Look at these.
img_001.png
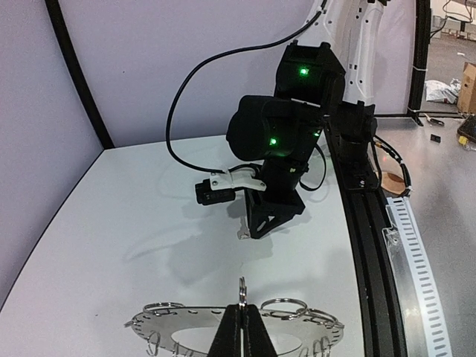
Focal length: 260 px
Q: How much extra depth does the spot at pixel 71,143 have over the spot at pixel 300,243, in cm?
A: 29.0 centimeters
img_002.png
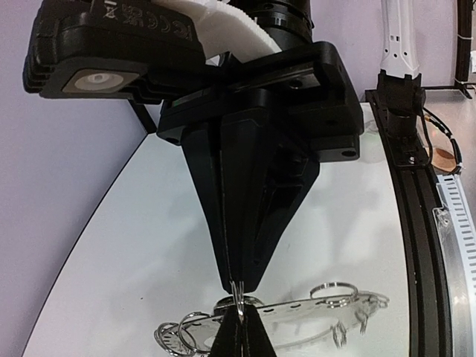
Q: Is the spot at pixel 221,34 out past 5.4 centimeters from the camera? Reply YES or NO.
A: YES
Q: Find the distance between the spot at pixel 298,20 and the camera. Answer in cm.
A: 12.5 centimeters
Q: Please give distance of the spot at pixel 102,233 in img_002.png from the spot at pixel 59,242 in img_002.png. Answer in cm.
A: 14.1 centimeters
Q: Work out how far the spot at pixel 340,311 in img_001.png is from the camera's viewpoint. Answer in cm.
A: 29.4 centimeters
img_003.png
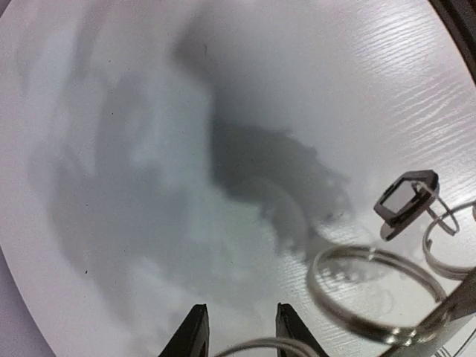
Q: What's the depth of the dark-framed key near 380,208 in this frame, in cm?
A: 15.0 centimeters
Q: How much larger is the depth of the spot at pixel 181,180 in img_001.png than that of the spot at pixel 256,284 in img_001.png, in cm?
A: 23.2 centimeters
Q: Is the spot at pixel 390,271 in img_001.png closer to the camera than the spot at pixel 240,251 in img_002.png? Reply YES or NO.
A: NO
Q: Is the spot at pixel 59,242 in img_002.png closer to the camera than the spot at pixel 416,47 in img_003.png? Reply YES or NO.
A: NO
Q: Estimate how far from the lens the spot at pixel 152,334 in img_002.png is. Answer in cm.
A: 33.3 centimeters
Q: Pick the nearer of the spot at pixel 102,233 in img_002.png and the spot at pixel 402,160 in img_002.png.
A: the spot at pixel 402,160 in img_002.png
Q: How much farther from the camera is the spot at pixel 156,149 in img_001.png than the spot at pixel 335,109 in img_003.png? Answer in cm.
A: 57.3 centimeters
